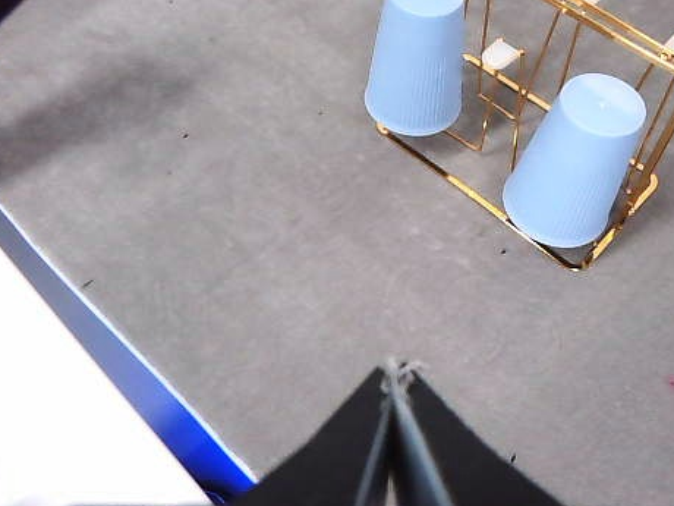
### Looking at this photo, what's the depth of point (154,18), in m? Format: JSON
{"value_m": 0.674}

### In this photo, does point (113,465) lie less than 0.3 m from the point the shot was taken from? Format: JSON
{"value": false}

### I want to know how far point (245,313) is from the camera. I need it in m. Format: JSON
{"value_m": 0.509}

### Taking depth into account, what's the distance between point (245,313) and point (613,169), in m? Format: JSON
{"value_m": 0.283}

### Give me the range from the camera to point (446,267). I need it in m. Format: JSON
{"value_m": 0.519}

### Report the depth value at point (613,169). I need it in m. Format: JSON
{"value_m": 0.415}

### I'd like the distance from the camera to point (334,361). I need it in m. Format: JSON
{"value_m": 0.486}

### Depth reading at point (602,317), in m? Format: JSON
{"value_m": 0.489}

